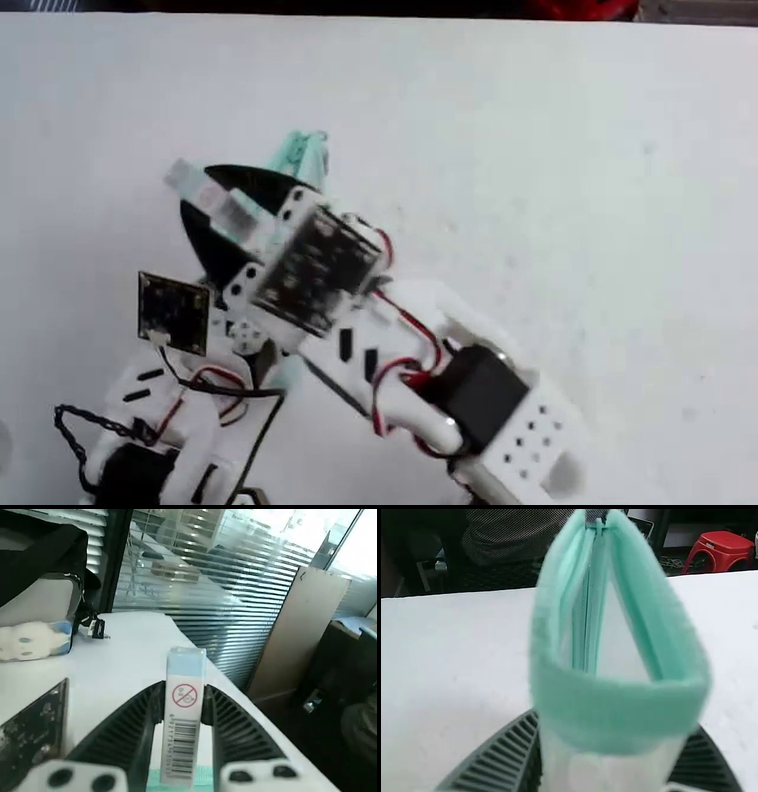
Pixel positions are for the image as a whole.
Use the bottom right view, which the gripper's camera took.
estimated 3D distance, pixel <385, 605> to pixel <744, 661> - 0.517 m
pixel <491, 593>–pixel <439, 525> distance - 0.340 m
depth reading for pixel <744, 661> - 0.382 m
